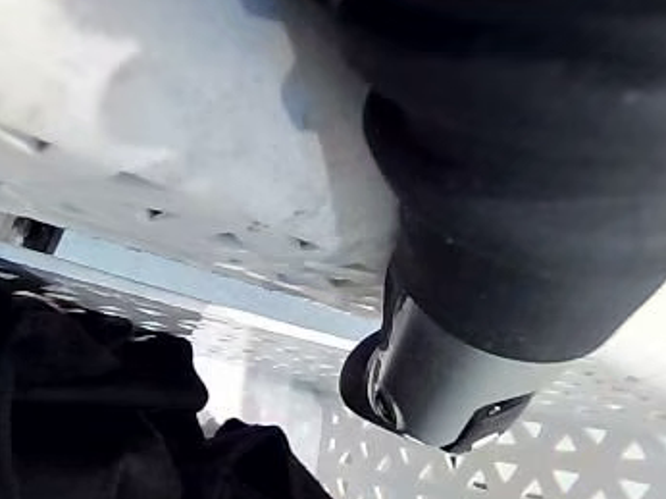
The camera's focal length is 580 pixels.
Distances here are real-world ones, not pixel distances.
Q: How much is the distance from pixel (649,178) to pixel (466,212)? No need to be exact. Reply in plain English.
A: It's about 20 millimetres.
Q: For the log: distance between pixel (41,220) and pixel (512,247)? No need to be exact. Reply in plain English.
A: 78 millimetres or so.
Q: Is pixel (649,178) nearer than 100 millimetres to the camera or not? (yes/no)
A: yes
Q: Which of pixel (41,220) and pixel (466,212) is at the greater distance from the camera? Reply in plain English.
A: The more distant is pixel (41,220).
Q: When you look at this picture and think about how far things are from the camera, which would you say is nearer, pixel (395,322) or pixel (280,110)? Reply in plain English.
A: It's pixel (280,110).
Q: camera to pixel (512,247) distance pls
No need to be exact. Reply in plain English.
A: The camera is 72 millimetres from pixel (512,247).
